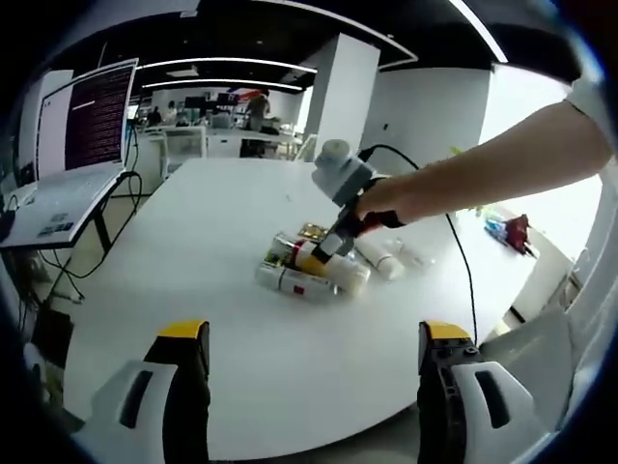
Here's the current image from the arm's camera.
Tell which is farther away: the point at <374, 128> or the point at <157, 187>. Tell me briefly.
The point at <374, 128>.
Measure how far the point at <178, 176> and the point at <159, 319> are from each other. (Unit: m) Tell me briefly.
Looks like 0.66 m.
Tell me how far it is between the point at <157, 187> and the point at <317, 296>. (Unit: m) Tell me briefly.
Roughly 2.57 m.
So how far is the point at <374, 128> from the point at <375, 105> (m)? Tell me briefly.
It's about 0.47 m.
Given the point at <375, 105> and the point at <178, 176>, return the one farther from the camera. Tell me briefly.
The point at <375, 105>, it's more distant.
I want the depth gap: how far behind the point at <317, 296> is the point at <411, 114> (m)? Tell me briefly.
The point at <411, 114> sits 2.26 m further back.
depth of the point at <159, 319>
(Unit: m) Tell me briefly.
Roughly 0.20 m from the viewpoint.
